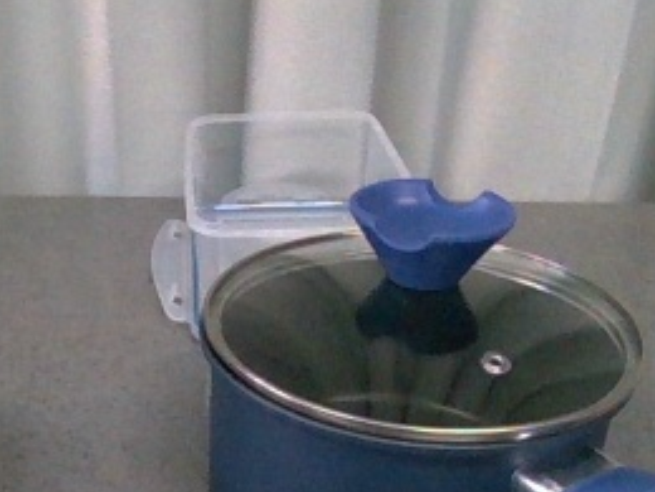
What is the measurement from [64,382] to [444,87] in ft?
1.359

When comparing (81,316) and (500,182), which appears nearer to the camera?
(81,316)

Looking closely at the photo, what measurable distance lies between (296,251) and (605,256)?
0.340 meters

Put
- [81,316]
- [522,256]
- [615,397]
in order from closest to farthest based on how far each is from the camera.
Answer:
1. [615,397]
2. [522,256]
3. [81,316]

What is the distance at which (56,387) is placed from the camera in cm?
51.3

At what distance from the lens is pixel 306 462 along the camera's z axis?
355 millimetres

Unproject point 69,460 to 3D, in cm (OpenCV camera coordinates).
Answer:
(-12.1, 10.0, 45.3)

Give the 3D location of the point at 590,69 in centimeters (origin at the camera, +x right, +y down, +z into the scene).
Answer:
(18.7, -12.4, 78.7)

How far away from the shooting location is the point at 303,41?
0.744 m

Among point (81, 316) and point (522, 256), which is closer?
point (522, 256)

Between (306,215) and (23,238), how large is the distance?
206 mm

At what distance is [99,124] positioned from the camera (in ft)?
2.521

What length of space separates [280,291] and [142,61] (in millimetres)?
366

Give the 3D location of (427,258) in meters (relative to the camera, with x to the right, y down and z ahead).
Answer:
(0.035, 0.006, 0.378)

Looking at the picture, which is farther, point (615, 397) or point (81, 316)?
point (81, 316)

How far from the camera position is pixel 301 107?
2.504 feet

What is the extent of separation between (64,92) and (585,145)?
0.397m

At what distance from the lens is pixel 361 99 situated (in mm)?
771

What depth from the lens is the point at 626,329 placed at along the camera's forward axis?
0.406 meters

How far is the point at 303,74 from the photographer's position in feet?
2.473

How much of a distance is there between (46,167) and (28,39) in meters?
0.098

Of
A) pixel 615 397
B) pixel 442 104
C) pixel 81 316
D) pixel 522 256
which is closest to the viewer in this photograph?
pixel 615 397

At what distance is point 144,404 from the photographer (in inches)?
19.84
